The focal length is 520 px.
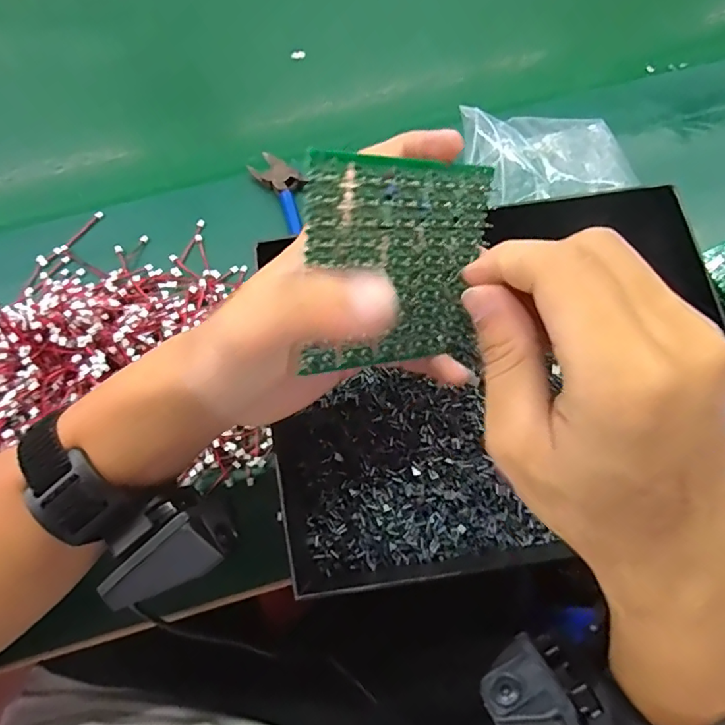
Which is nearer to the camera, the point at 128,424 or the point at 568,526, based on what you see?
the point at 568,526

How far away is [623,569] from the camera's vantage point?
0.163 metres

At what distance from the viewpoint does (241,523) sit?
1.063 ft

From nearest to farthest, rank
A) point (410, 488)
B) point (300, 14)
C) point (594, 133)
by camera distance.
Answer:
1. point (410, 488)
2. point (594, 133)
3. point (300, 14)

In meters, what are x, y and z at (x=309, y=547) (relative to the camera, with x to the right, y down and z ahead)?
(-0.030, 0.103, 0.291)

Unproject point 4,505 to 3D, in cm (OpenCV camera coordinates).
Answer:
(-15.3, 6.1, 22.3)

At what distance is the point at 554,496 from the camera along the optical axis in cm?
16.2

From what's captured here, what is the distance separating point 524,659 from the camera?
202mm

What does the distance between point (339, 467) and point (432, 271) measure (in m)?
0.132

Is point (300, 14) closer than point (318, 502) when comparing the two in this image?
No

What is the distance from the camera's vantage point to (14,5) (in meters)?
0.523

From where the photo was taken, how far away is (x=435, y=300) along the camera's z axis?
0.229 m

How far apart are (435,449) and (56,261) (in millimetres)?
307

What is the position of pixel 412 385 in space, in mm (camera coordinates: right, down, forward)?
(29, 13, 304)

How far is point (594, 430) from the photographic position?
0.141m

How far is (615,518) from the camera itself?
15.2 centimetres

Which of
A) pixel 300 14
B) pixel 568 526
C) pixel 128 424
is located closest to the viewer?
pixel 568 526

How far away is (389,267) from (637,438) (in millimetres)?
113

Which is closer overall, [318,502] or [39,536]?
[39,536]

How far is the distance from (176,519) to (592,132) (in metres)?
0.401

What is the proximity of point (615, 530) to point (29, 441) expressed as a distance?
0.230 m

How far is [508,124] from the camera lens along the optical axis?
0.380 meters

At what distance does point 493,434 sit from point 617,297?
58 millimetres
